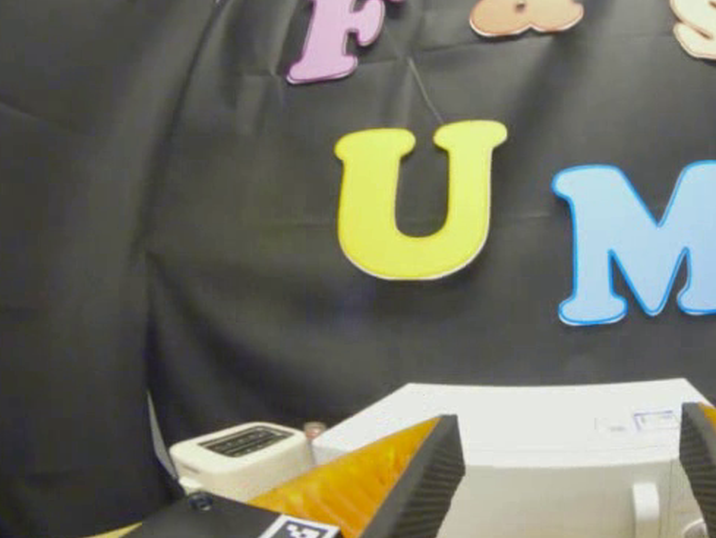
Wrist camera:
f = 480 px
Locate the white microwave and estimate the distance from the camera (centimeters).
<533, 503>, 38.6 centimetres
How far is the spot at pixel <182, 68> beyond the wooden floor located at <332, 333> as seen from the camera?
I can't find the wooden floor in this picture.
